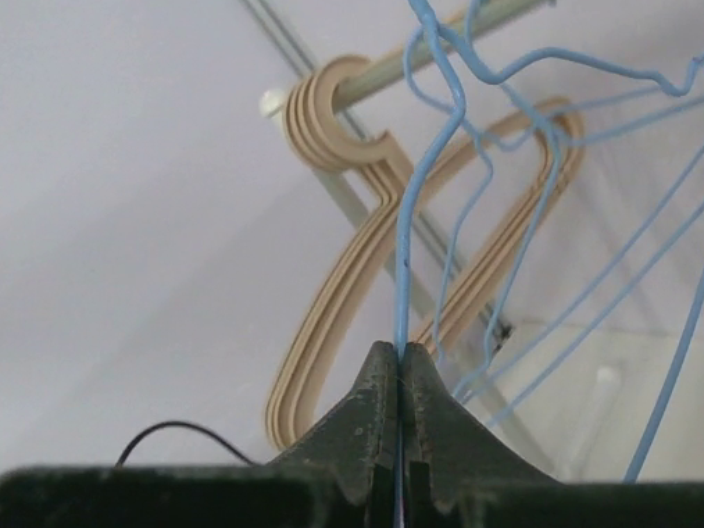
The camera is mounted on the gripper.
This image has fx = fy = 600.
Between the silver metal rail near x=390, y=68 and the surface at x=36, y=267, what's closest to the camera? the silver metal rail near x=390, y=68
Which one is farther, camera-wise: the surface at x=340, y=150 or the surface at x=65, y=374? the surface at x=65, y=374
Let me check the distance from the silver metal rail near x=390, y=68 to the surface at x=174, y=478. around 39.2 centimeters
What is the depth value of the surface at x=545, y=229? around 83.0 centimeters
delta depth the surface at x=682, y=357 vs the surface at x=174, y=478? around 69.0 centimeters
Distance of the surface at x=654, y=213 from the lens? around 65.1 centimeters
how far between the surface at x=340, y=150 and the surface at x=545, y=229 around 46.9 centimeters
